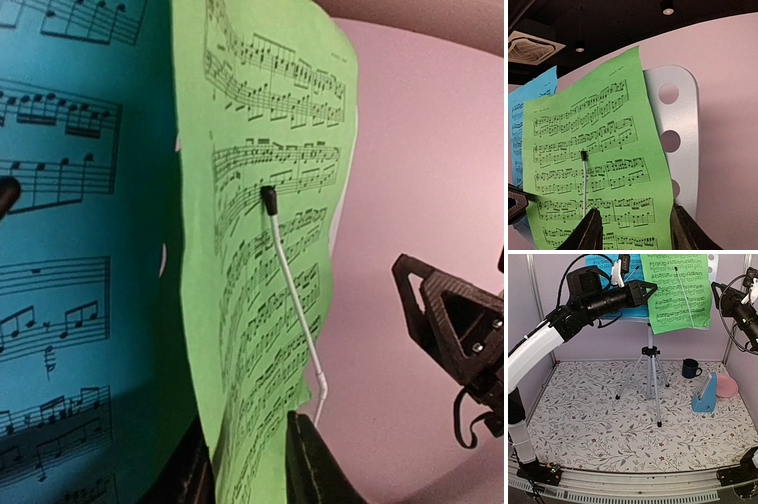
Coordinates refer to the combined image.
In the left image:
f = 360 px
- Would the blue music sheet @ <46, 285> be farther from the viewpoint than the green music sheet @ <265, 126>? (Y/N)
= N
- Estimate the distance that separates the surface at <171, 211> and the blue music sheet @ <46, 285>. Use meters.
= 0.046
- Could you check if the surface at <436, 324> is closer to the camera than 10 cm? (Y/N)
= N
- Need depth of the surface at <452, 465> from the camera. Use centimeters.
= 58.8
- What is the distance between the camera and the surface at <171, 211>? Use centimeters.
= 10.7
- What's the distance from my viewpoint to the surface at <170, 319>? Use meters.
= 0.119
